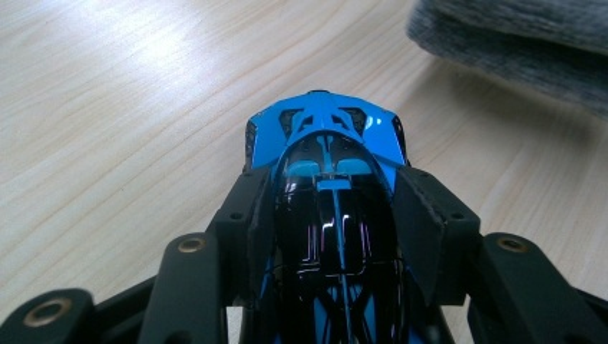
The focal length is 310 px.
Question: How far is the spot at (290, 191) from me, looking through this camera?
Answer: Approximately 3.8 in

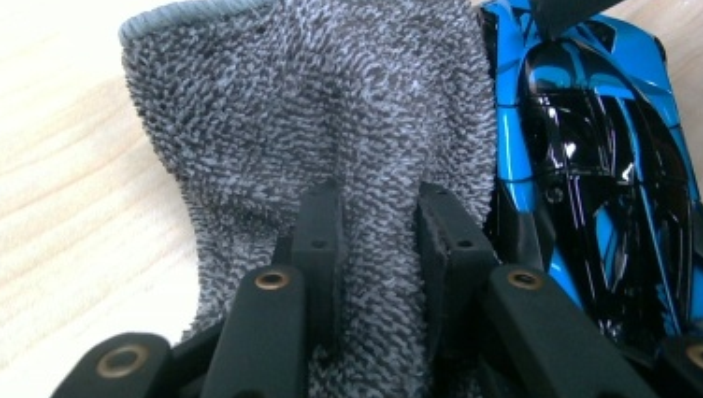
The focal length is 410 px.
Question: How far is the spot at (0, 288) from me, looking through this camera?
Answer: Approximately 4.0 in

